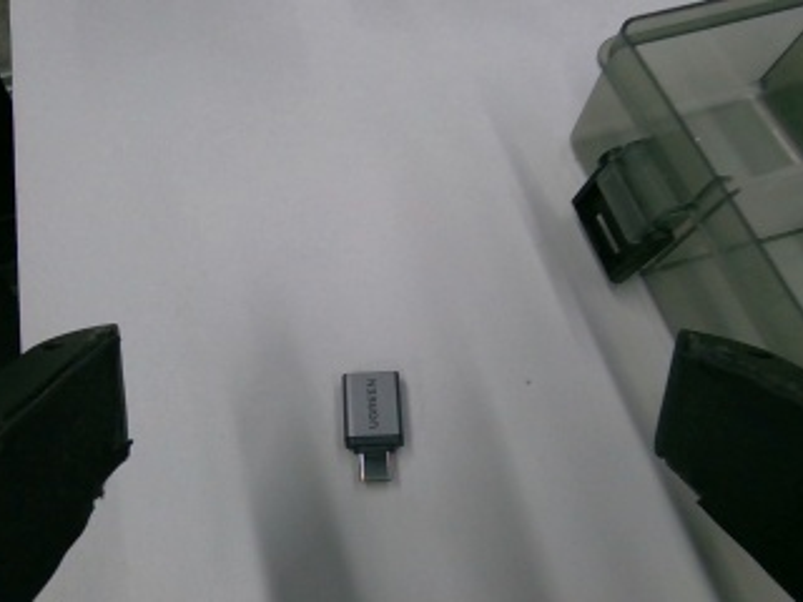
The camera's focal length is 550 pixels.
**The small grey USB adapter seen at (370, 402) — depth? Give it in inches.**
5.3 in.

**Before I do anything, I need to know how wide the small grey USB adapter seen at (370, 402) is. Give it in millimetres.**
Roughly 13 mm.

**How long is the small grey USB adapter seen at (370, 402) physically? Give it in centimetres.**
Maybe 2.6 cm.

